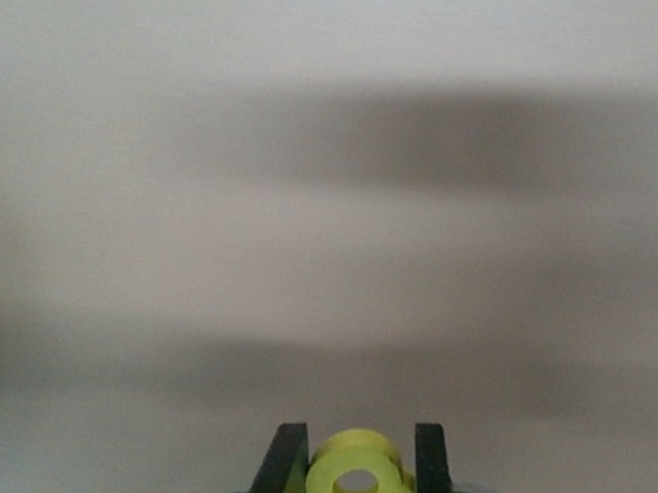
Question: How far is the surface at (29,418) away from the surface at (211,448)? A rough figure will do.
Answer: approximately 7 cm

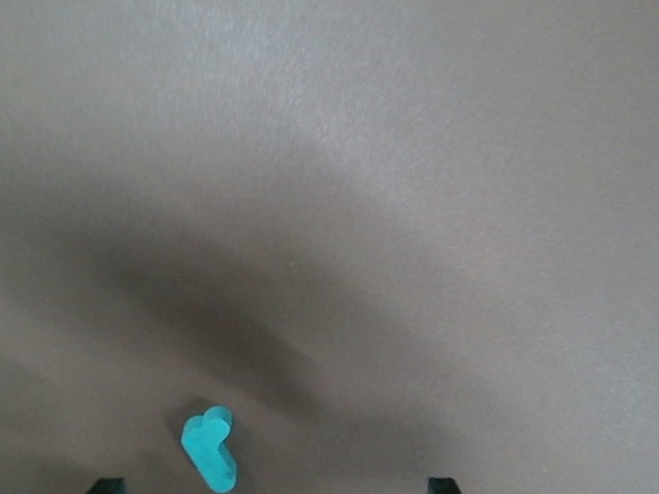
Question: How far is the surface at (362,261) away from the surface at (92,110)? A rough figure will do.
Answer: approximately 9 cm

